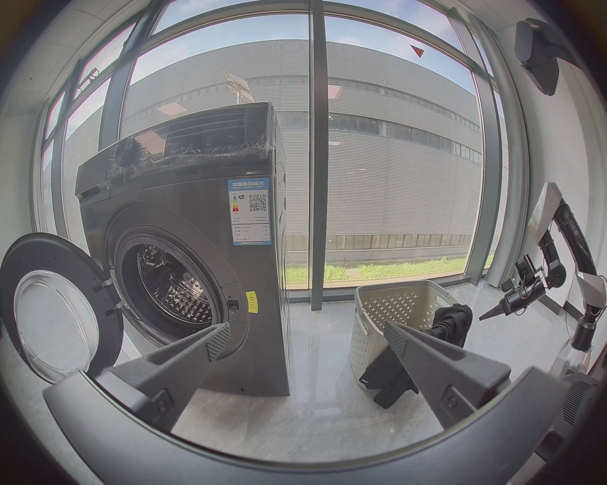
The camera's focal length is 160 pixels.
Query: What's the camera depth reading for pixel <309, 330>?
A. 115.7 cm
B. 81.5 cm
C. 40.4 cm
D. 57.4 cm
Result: B
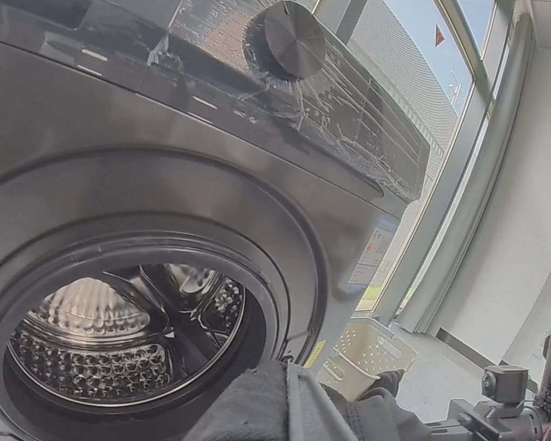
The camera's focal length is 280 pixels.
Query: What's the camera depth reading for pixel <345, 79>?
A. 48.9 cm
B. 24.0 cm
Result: B
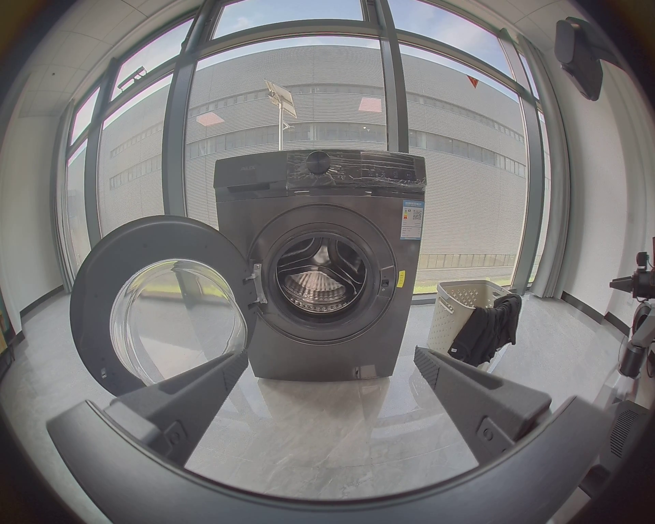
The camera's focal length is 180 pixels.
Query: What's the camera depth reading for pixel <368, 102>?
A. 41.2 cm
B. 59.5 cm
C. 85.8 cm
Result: C
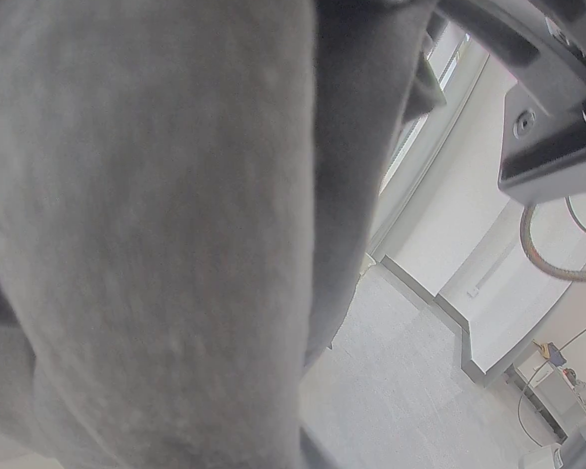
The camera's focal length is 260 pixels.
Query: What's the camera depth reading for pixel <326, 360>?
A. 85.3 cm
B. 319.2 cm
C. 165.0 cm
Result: A
